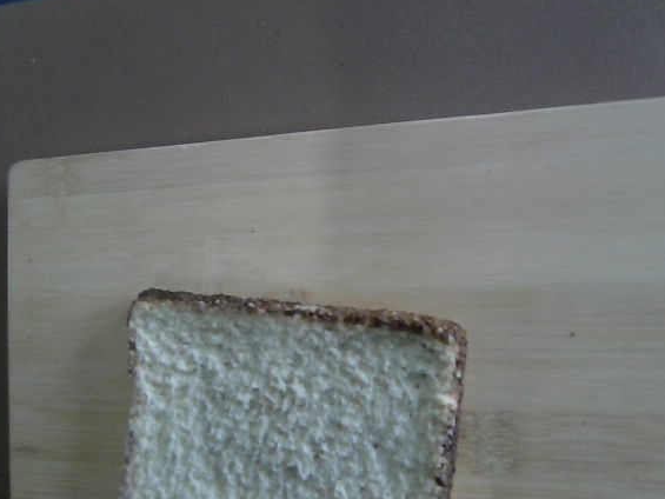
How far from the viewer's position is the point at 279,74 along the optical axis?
0.207m

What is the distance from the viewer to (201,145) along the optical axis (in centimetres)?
19.8

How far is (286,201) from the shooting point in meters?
0.188

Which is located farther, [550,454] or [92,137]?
[92,137]

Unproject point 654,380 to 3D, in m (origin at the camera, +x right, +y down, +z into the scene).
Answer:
(0.094, 0.038, 0.156)

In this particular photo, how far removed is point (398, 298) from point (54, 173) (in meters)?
0.140

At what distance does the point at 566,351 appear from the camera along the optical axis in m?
0.163

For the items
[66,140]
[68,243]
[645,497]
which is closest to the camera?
[645,497]

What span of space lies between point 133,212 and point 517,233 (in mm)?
135

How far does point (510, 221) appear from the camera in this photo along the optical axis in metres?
0.169

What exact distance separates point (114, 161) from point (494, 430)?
164 millimetres

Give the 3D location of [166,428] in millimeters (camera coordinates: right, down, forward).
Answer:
(-54, 59, 179)

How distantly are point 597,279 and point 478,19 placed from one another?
9.8 cm

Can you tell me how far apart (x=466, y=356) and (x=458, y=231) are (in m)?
0.039

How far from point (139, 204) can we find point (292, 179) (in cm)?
5.9

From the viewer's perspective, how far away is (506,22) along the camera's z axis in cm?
18.7

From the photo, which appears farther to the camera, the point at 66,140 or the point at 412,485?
the point at 66,140

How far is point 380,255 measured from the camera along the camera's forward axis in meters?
0.179

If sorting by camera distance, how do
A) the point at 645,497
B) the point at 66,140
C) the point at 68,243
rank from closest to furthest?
the point at 645,497
the point at 68,243
the point at 66,140

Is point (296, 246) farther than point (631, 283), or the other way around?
point (296, 246)

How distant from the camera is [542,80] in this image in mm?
182

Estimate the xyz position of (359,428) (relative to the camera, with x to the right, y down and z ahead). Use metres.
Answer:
(0.008, 0.054, 0.164)

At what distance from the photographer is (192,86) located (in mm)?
215
